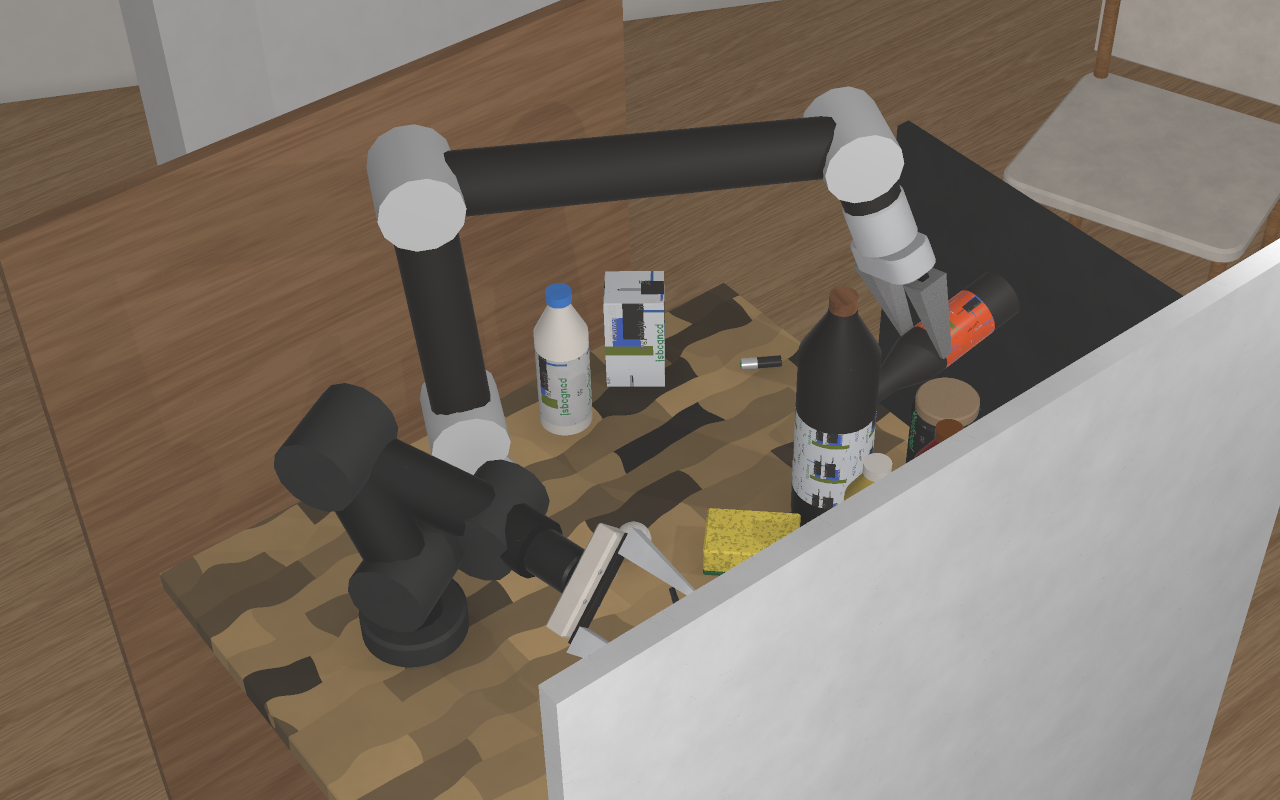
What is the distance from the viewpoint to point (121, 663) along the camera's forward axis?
3169 mm

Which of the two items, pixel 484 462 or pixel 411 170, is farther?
pixel 484 462

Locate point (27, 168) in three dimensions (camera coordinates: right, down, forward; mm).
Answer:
(-1369, -517, 4218)

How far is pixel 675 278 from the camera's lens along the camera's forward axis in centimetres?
388.9

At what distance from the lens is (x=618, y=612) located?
2043mm

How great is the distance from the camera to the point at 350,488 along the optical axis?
1.834 metres

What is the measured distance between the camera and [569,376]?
218.4 cm

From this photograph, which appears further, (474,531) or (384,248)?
(384,248)

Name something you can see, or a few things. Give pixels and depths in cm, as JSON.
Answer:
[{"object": "bottle", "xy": [965, 331], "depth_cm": 215.1}]

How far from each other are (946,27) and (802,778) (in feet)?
11.058

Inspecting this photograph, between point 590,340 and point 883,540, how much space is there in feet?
4.521

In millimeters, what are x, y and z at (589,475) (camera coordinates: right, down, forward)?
(-59, 88, 2197)

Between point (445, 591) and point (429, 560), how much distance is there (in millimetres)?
94

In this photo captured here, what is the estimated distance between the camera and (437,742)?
6.300ft

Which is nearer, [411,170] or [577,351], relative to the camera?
[411,170]

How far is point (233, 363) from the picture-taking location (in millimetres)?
2297

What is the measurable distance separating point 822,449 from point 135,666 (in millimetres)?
1011

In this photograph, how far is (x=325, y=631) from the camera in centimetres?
203.1
